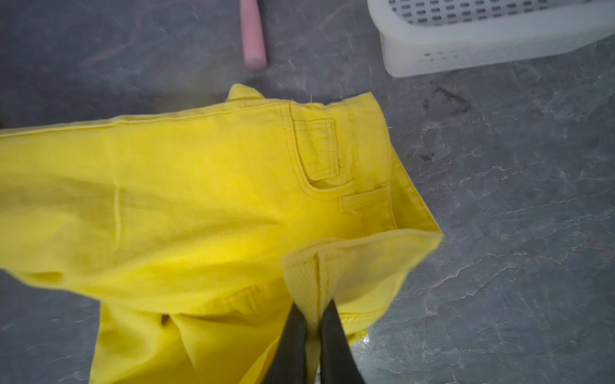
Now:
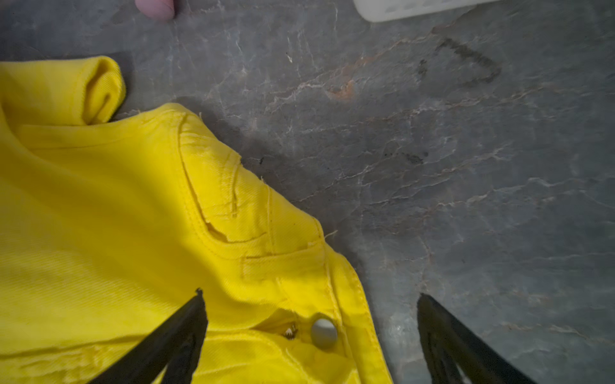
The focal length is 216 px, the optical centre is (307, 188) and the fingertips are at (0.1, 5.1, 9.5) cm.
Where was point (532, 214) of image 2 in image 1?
[496, 187]
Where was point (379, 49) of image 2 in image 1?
[399, 93]
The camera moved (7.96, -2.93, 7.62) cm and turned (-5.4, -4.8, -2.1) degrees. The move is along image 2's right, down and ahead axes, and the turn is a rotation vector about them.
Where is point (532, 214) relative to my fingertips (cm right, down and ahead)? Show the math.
Match in image 1: (496, 187)
Lens distortion: small
With the camera's turn undone = (496, 187) rotated by (5.4, 4.8, 2.1) degrees = (532, 174)
Parallax in y = 174 - 214 = -40 px
Pixels from centre = 174 - 188 = -14 px
Depth = (focal length * move down - pixels from centre * move ahead) / parallax = (216 * (-2.93) - (-14) * 7.62) / (-40) = (-632.88 - (-106.68)) / (-40) = -526.2 / (-40) = 13.2 cm
Right of the camera = (x - centre x) * depth / focal length = (532 - 307) * 13.2 / 216 = 13.8 cm
Down from the camera = (y - centre y) * depth / focal length = (214 - 188) * 13.2 / 216 = 1.6 cm
From the fingertips = (right, down, depth) - fingertips = (13.8, 1.6, 13.2) - (0.1, 5.1, 9.5) = (13.7, -3.5, 3.7) cm
Between the fingers? no
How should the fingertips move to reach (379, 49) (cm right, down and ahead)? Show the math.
Match in image 1: (399, 93)
Lens distortion: small
With the camera's turn undone = (399, 93) rotated by (5.4, 4.8, 2.1) degrees = (431, 67)
Parallax in x = 431 - 379 = 52 px
Pixels from centre = 431 - 307 = 124 px
Depth = (focal length * move right - pixels from centre * move ahead) / parallax = (216 * 7.96 - 124 * 7.62) / 52 = (1719.36 - 944.88) / 52 = 774.48 / 52 = 14.9 cm
Right of the camera: about 5.0 cm
Down from the camera: about -9.0 cm
From the fingertips = (right, down, depth) - fingertips = (5.0, -9.0, 14.9) - (0.1, 5.1, 9.5) = (4.9, -14.1, 5.4) cm
Between the fingers? no
